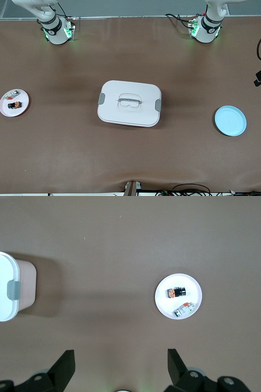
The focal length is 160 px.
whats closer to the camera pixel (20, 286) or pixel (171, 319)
Pixel (20, 286) is closer to the camera.
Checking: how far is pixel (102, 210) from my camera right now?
It's about 0.618 metres away.
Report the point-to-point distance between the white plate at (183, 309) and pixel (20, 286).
Somewhere around 0.603 metres.
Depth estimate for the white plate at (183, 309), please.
Looks like 0.625 metres.
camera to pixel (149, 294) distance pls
0.653 metres or so.
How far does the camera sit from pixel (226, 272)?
Depth: 0.618 metres.
